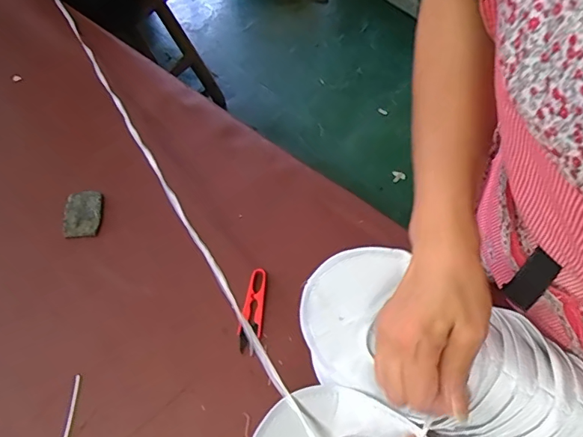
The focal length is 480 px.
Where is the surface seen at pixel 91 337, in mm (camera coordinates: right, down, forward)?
(-239, 142, 575)

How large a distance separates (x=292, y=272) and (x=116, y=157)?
324 millimetres

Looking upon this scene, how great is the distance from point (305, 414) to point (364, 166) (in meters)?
1.24

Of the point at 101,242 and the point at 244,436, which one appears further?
the point at 101,242

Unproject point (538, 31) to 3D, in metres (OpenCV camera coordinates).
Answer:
(0.105, -0.079, 0.204)

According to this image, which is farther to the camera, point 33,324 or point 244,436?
point 33,324

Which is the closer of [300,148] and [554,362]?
[554,362]

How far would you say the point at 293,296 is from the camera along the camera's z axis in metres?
0.59

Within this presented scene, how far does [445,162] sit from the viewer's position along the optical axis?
36.6 centimetres

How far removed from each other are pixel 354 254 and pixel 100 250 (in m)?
0.36

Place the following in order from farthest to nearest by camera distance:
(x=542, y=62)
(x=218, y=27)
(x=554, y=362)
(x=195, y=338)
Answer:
(x=218, y=27)
(x=195, y=338)
(x=554, y=362)
(x=542, y=62)

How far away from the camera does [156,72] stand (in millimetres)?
764

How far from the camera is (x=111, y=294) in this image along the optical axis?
0.60 meters

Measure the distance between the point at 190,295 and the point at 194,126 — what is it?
0.827ft

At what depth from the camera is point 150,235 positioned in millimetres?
648

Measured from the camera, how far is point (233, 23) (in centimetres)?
192.1

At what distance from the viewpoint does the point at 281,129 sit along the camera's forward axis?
65.67 inches

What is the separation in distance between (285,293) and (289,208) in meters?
0.12

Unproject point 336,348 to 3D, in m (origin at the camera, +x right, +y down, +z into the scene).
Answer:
(0.042, 0.120, 0.446)

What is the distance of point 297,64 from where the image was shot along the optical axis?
71.02 inches

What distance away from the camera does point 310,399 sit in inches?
16.45

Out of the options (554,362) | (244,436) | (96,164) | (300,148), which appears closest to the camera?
(554,362)

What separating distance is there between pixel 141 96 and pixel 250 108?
3.349 ft
